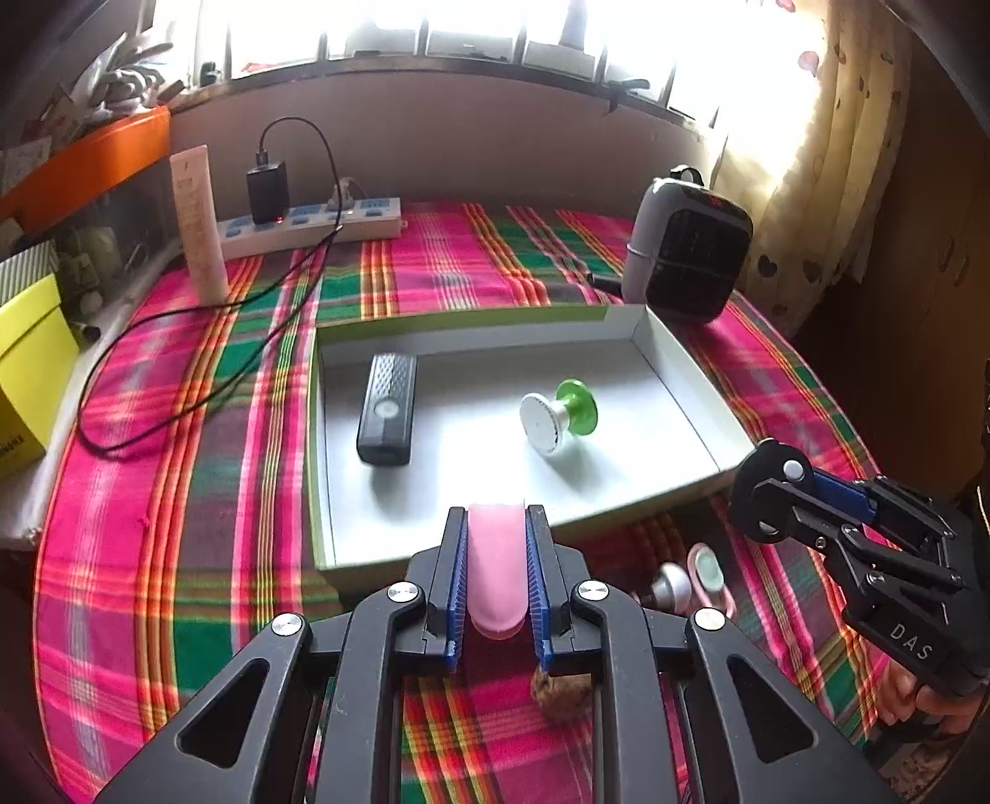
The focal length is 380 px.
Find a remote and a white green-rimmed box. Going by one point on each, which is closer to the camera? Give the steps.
Remote: at (387, 414), depth ~ 18.6 cm
White green-rimmed box: at (668, 442), depth ~ 23.2 cm
Depths: 18.6 < 23.2
Closer to the camera: remote
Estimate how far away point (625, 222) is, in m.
0.53
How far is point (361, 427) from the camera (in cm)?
18.0
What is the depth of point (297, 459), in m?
0.19
